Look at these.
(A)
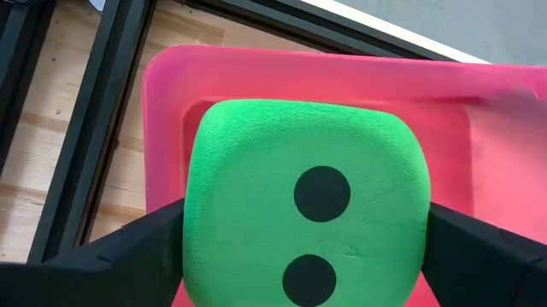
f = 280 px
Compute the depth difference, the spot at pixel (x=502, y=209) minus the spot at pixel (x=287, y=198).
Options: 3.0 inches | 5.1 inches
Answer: 5.1 inches
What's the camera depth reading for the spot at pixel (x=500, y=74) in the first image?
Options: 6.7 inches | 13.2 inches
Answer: 6.7 inches
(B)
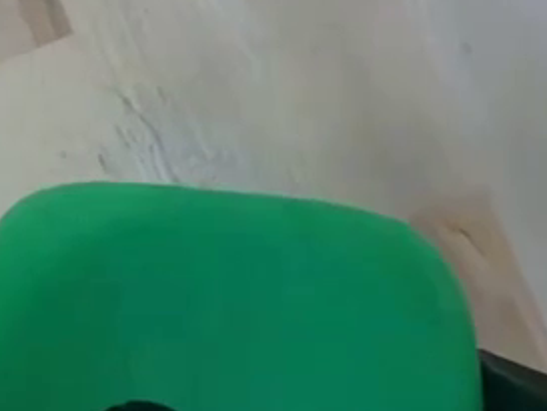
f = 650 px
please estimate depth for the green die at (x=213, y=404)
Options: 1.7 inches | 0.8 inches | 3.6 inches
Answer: 3.6 inches
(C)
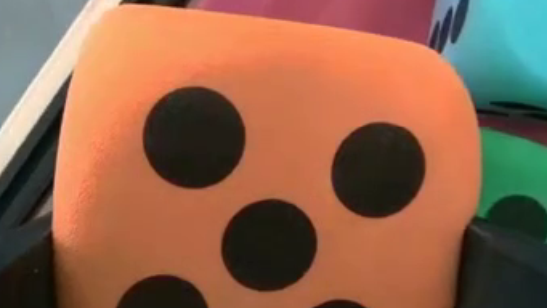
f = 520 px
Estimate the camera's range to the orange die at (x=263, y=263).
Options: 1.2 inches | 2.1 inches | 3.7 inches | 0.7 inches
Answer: 3.7 inches
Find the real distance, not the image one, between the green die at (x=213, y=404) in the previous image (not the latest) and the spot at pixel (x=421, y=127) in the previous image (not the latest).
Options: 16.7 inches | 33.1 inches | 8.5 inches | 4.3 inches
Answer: 4.3 inches
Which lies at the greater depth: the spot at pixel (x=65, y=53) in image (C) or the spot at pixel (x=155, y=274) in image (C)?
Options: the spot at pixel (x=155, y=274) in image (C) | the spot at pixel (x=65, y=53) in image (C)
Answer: the spot at pixel (x=65, y=53) in image (C)
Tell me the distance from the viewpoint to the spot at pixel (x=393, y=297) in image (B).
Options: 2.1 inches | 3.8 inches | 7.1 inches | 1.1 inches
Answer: 3.8 inches
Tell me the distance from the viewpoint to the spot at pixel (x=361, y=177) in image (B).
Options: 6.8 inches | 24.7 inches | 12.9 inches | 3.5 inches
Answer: 6.8 inches
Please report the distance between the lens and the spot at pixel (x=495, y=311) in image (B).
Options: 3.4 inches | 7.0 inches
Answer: 7.0 inches
